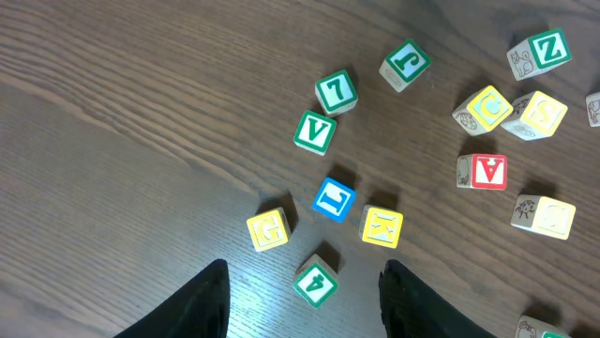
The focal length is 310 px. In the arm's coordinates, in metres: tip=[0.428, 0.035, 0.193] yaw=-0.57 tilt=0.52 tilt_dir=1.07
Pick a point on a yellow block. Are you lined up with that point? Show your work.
Yellow block: at (267, 224)
Spot straight below the gripper: (308, 217)
Gap right in the picture ~ -0.035 m
Gap up in the picture ~ -0.003 m
Picture right, in the arm's axes = (cos(yaw), sin(yaw)) = (cos(-0.57), sin(-0.57)) = (0.842, -0.540)
Picture up, in the arm's axes = (-sin(yaw), cos(yaw)) = (0.540, 0.842)
Move = gap right * picture right + gap up * picture up = -0.035 * (0.842, -0.540) + (-0.003) * (0.540, 0.842) = (-0.031, 0.016) m
Goal = tip + move = (0.428, 0.035) + (-0.031, 0.016) = (0.397, 0.051) m
Length of the move = sqrt((-0.031)**2 + 0.016**2) = 0.035 m
Lined up (within 0.02 m)? 0.035 >= 0.02, so no
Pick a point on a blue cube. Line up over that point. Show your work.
Blue cube: at (334, 200)
Spot straight below the gripper: (308, 217)
Gap right in the picture ~ 0.023 m
Gap up in the picture ~ 0.018 m
Picture right, in the arm's axes = (cos(yaw), sin(yaw)) = (cos(-0.57), sin(-0.57)) = (0.842, -0.540)
Picture up, in the arm's axes = (-sin(yaw), cos(yaw)) = (0.540, 0.842)
Move = gap right * picture right + gap up * picture up = 0.023 * (0.842, -0.540) + 0.018 * (0.540, 0.842) = (0.029, 0.003) m
Goal = tip + move = (0.428, 0.035) + (0.029, 0.003) = (0.457, 0.038) m
Length of the move = sqrt(0.029**2 + 0.003**2) = 0.029 m
Lined up already (within 0.02 m)? 0.029 >= 0.02, so no
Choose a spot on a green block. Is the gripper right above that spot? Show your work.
Green block: at (315, 130)
Spot straight below the gripper: (308, 217)
Gap right in the picture ~ 0.006 m
Gap up in the picture ~ 0.078 m
Picture right, in the arm's axes = (cos(yaw), sin(yaw)) = (cos(-0.57), sin(-0.57)) = (0.842, -0.540)
Picture up, in the arm's axes = (-sin(yaw), cos(yaw)) = (0.540, 0.842)
Move = gap right * picture right + gap up * picture up = 0.006 * (0.842, -0.540) + 0.078 * (0.540, 0.842) = (0.047, 0.062) m
Goal = tip + move = (0.428, 0.035) + (0.047, 0.062) = (0.475, 0.097) m
Length of the move = sqrt(0.047**2 + 0.062**2) = 0.078 m
Lined up (within 0.02 m)? 0.078 >= 0.02, so no
